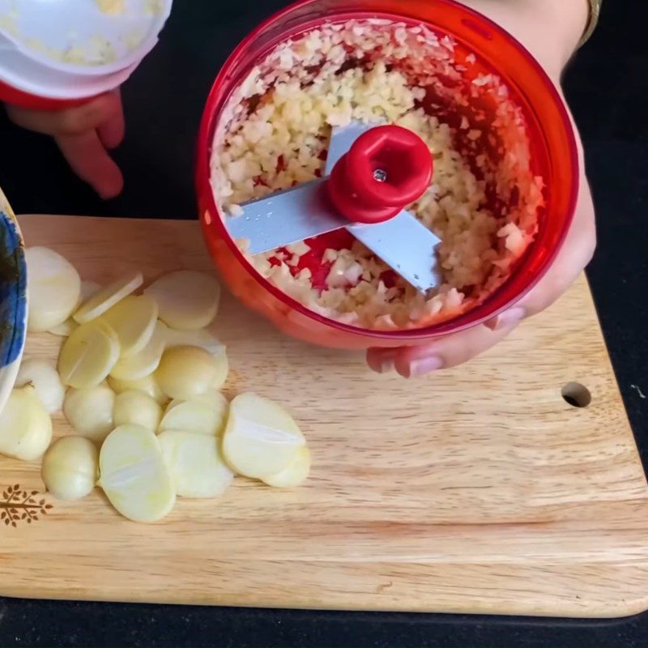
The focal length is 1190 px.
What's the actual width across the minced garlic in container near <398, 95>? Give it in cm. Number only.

10.0

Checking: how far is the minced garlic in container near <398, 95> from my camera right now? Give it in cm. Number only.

38.0

